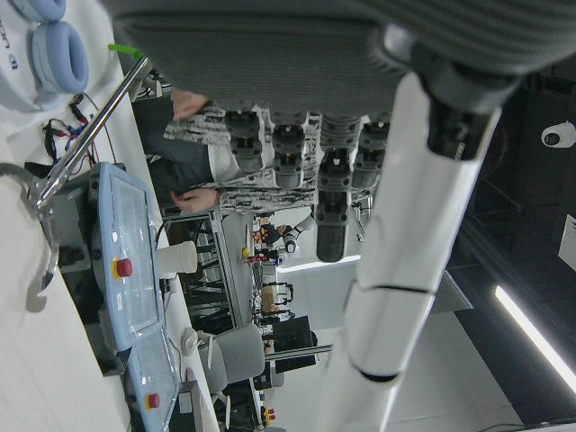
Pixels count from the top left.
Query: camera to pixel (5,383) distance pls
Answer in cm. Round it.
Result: Approximately 40 cm.
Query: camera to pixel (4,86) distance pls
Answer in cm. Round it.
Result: Approximately 46 cm.
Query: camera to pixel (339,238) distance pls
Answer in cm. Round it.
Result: Approximately 22 cm.
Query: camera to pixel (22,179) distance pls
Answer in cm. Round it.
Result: Approximately 45 cm.
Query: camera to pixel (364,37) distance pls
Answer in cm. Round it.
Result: Approximately 8 cm.
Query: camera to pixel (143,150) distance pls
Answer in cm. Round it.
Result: Approximately 122 cm.
